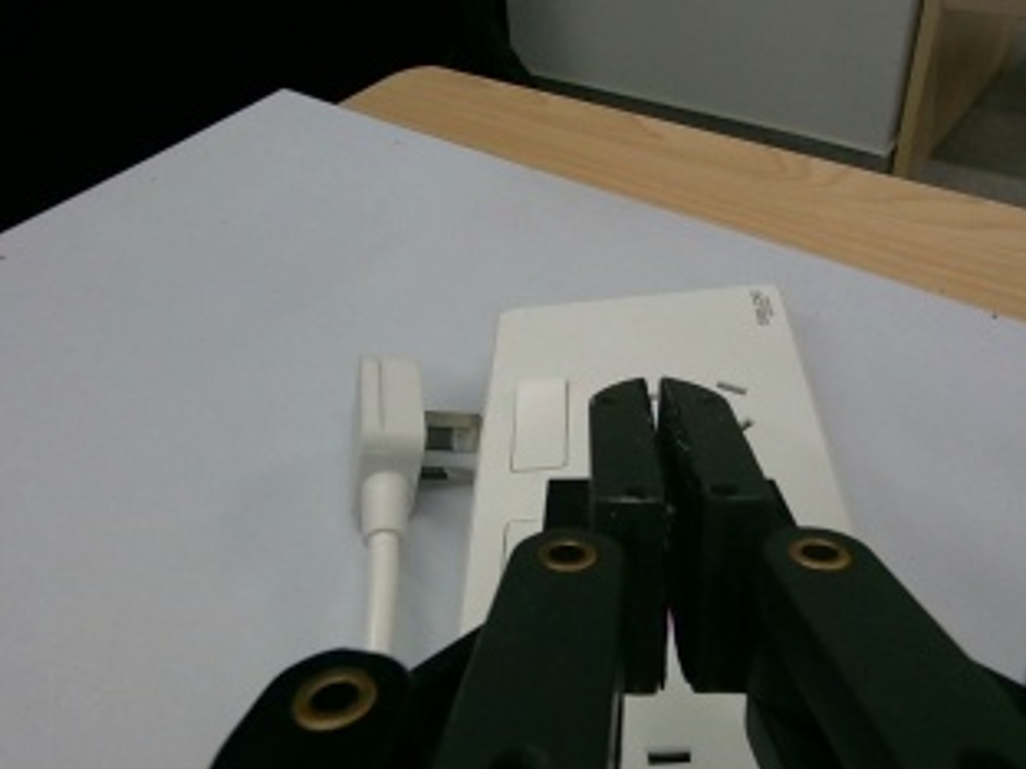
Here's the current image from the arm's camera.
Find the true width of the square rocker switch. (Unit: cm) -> 1.4cm
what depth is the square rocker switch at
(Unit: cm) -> 18.4cm
